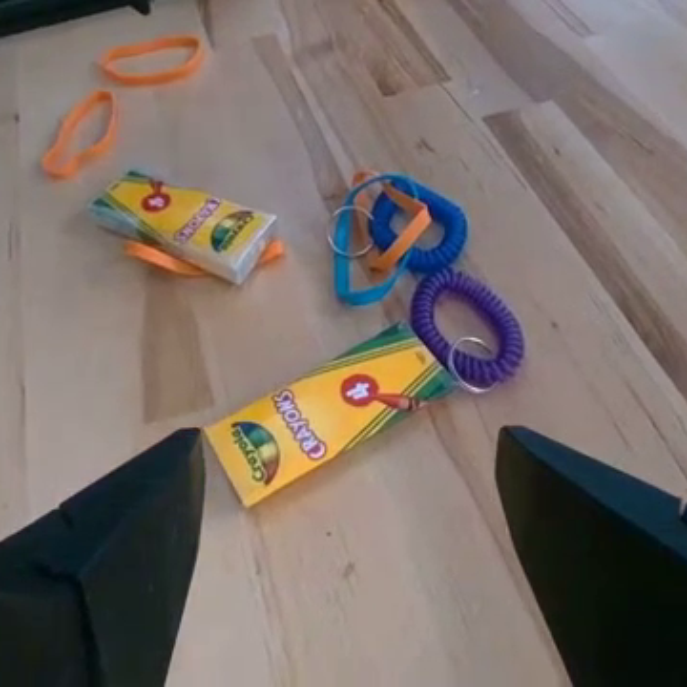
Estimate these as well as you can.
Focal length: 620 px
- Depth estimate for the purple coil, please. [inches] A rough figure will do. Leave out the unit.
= 10
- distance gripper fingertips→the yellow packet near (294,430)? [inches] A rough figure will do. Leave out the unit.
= 5
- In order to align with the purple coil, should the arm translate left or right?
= right
